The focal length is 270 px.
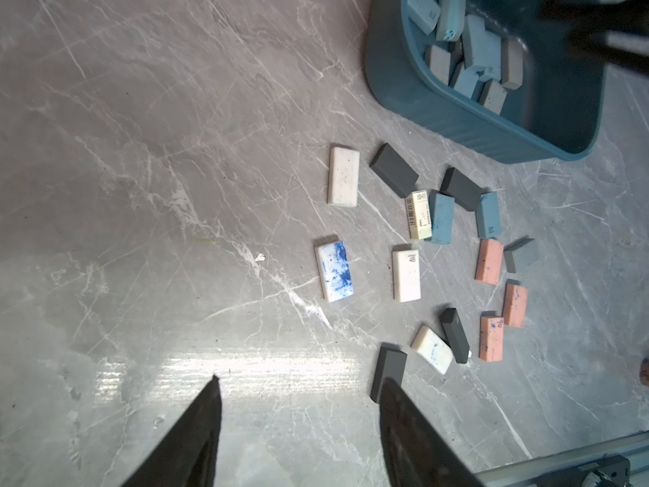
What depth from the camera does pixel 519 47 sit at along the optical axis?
0.320 meters

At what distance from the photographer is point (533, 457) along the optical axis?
1.182 feet

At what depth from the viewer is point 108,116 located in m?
0.165

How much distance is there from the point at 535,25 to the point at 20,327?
515mm

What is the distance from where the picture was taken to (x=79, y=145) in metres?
0.159

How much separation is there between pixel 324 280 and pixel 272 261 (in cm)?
4.5

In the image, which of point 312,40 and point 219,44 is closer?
point 219,44

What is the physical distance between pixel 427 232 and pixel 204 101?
0.217 meters

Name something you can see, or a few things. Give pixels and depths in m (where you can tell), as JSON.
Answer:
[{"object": "dark eraser", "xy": [385, 371]}, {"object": "loose erasers", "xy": [407, 275], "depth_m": 0.259}]

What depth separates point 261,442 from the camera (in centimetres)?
21.3

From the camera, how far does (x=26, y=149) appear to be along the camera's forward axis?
14.8 centimetres

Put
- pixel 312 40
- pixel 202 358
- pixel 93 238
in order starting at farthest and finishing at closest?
pixel 312 40
pixel 202 358
pixel 93 238

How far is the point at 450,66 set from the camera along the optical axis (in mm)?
285

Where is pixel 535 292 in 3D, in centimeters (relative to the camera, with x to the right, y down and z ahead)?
(25.7, 5.6, 35.8)

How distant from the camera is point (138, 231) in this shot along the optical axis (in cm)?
17.4

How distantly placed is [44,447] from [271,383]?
0.143 meters

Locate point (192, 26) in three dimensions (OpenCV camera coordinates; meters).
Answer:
(-0.095, -0.145, 0.186)

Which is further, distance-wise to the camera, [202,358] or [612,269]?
[612,269]
